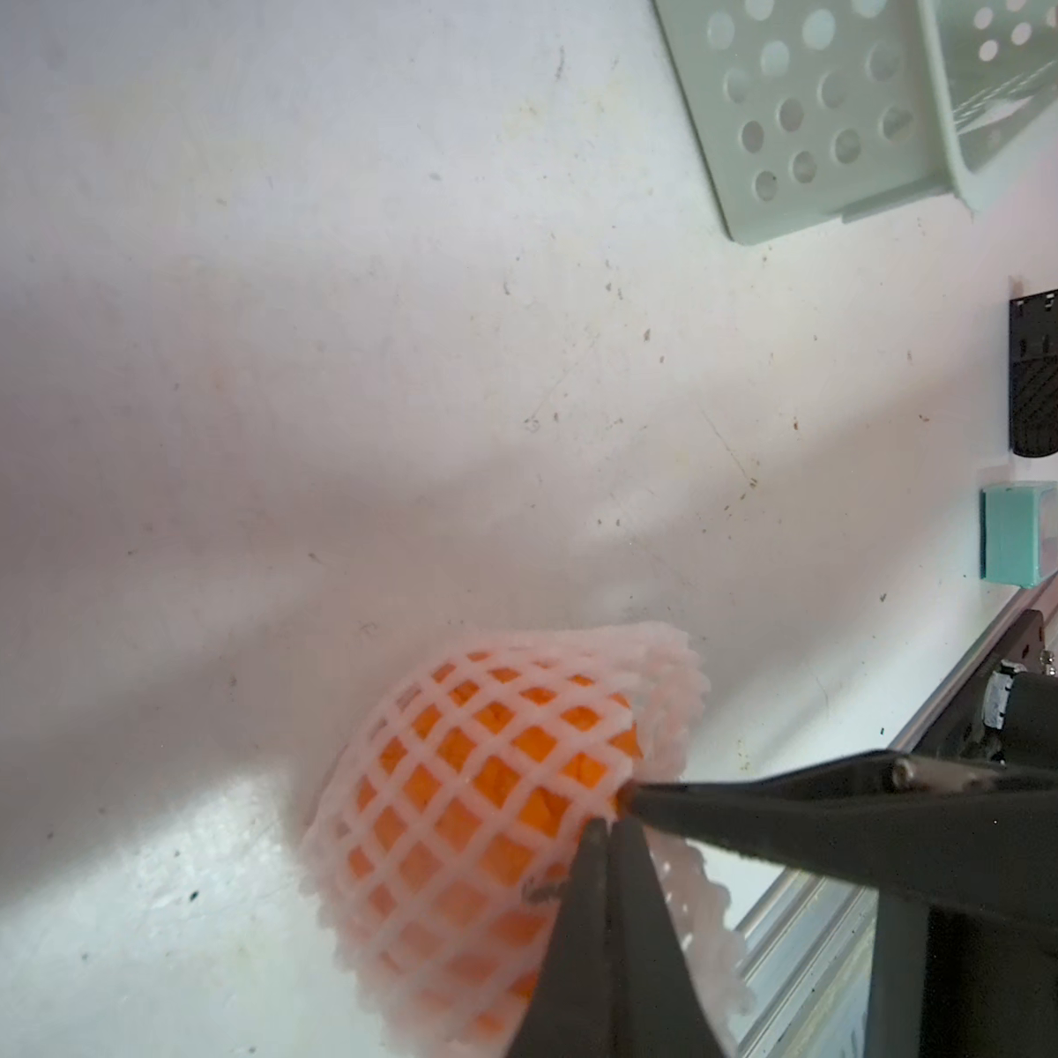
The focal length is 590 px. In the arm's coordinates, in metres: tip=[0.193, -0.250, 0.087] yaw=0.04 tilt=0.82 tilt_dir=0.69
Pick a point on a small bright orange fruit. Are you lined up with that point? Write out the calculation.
Small bright orange fruit: pixel (505, 793)
Where the gripper would land, going straight down: (563, 823)
Error right in the image ≈ -0.007 m
Error up in the image ≈ 0.004 m
Image right, in the arm's axes = (cos(yaw), sin(yaw)) = (cos(0.04), sin(0.04)) = (0.999, 0.040)
Image up, in the arm's axes = (-sin(yaw), cos(yaw)) = (-0.040, 0.999)
Move = error right * image right + error up * image up = -0.007 * (0.999, 0.040) + 0.004 * (-0.040, 0.999) = (-0.007, 0.004) m
Target = tip + move = (0.193, -0.250) + (-0.007, 0.004) = (0.186, -0.246) m
Length of the move = sqrt((-0.007)^2 + 0.004^2) = 0.008 m
Lined up (within 0.02 m)? 0.008 < 0.02, so yes
